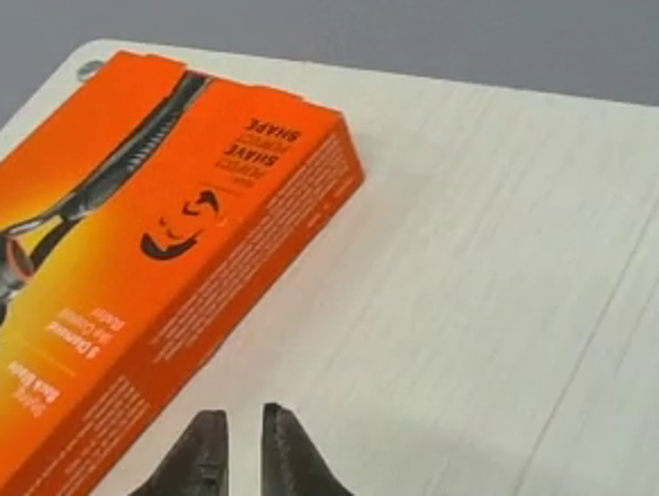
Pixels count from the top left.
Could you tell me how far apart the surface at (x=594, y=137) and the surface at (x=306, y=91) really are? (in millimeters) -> 96 mm
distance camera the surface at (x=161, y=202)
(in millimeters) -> 249 mm
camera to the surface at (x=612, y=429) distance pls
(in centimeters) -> 19.2 cm
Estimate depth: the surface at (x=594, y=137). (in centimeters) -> 25.0 cm
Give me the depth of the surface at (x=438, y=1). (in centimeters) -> 33.7 cm
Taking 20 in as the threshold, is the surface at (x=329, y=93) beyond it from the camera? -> nope
